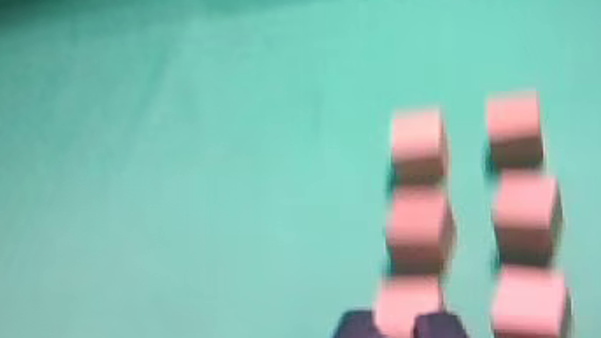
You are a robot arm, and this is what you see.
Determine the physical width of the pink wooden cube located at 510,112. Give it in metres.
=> 0.029
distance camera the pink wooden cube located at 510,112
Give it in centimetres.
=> 49.9
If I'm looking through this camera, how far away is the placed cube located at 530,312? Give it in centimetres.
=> 38.7
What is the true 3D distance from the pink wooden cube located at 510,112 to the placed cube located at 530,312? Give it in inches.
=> 5.7
